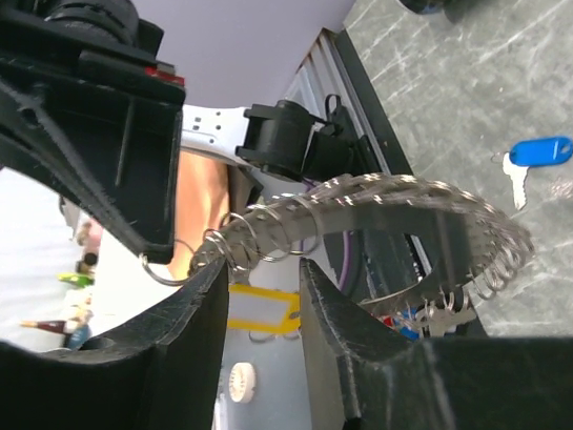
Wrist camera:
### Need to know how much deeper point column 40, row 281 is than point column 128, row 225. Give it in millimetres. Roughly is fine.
It's 2289 millimetres farther away.

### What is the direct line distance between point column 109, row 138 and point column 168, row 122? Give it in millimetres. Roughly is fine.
Roughly 29 millimetres in a straight line.

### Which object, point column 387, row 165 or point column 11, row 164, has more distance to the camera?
It would be point column 387, row 165.

